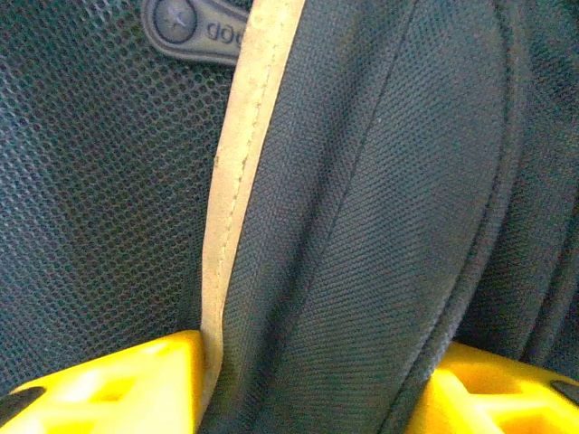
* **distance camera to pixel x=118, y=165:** 9.5 cm
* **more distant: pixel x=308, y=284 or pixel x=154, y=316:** pixel x=154, y=316
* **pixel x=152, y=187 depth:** 9.4 cm
